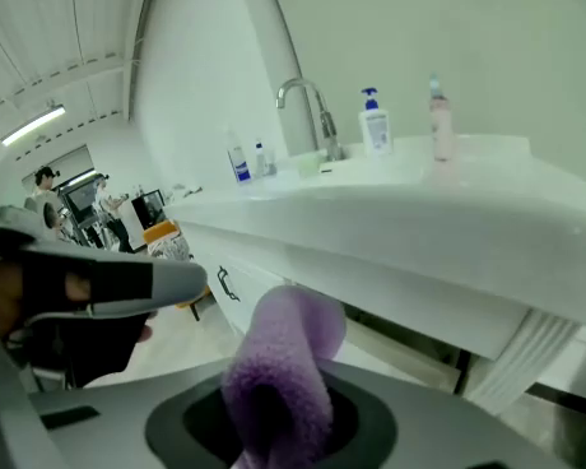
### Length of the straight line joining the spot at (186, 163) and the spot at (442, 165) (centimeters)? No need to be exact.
194cm.

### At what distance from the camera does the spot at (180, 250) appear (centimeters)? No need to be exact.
101cm.

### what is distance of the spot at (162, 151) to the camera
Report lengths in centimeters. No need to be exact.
212cm.

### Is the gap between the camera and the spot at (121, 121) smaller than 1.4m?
No.

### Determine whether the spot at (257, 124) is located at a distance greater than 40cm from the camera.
Yes.

